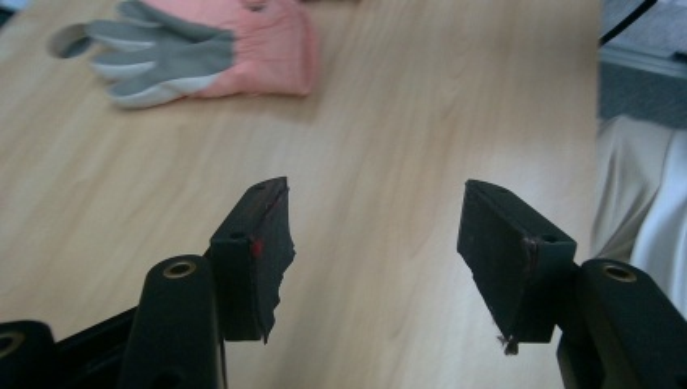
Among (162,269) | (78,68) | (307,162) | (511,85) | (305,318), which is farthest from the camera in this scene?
(78,68)

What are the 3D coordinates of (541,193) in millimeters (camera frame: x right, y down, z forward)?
(156, -1, 276)

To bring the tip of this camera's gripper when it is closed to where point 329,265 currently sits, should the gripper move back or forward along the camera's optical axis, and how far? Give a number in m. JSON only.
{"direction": "forward", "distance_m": 0.147}

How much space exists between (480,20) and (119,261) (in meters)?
0.394

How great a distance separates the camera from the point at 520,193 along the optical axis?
277 millimetres

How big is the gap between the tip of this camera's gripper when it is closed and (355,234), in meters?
0.158

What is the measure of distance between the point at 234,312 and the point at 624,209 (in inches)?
13.99

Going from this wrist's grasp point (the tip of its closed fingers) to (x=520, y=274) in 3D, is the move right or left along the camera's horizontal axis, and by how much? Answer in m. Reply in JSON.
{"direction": "right", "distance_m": 0.028}

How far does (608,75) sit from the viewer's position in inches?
41.52

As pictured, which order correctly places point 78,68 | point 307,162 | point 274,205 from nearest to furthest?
point 274,205
point 307,162
point 78,68

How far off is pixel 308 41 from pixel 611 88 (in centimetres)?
110.9

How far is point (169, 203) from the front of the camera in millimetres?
287

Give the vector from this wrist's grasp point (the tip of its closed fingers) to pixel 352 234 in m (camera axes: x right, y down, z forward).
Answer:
(-0.003, 0.023, 0.156)

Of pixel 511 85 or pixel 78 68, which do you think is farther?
pixel 78 68

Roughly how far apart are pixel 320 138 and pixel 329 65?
82 millimetres

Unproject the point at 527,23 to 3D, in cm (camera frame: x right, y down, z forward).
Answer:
(18.3, -17.1, 34.8)

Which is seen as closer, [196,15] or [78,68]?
[196,15]

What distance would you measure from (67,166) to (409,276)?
307mm

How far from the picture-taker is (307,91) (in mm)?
310

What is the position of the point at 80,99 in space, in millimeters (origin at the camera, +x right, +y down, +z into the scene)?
(-253, -92, 335)

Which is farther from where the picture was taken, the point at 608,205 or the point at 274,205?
the point at 608,205

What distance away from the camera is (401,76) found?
32.7 cm

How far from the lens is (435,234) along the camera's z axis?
0.875 ft

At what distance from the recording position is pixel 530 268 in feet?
0.237

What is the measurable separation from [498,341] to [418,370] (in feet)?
0.186

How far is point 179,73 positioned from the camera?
30.0 centimetres

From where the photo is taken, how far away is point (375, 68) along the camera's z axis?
1.091 ft
